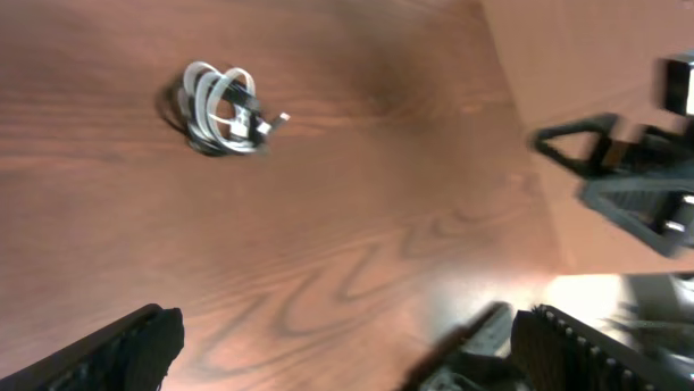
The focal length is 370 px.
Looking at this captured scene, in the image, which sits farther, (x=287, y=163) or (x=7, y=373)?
(x=287, y=163)

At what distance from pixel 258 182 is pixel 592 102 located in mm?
796

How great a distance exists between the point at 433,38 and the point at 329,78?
0.33 metres

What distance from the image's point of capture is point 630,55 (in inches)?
30.14

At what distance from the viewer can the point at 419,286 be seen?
1.946 ft

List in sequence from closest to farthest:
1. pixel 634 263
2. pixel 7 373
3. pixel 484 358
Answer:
pixel 7 373 < pixel 484 358 < pixel 634 263

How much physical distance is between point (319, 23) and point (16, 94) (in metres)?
0.39

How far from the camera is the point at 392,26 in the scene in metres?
0.69

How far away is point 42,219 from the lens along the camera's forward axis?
31.7cm

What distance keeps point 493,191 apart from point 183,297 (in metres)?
0.66

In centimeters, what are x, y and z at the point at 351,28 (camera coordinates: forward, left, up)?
(61.5, -0.7, 27.8)

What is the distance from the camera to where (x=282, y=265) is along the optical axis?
0.45 metres

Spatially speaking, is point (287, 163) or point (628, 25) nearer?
point (287, 163)

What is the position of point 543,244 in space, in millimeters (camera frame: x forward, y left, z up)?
(903, -485, -122)

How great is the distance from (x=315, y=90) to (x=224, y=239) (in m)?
0.26

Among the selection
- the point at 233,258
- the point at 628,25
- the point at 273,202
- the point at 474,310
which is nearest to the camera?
the point at 233,258

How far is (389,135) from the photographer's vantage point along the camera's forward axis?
62.1cm

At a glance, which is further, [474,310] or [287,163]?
[474,310]

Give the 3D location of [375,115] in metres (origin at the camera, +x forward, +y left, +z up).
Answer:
(0.609, -0.047, 0.132)

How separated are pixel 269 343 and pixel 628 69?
89.1 centimetres

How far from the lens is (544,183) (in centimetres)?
94.5

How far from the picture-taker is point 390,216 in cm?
58.2

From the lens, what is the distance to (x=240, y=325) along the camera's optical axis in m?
0.40
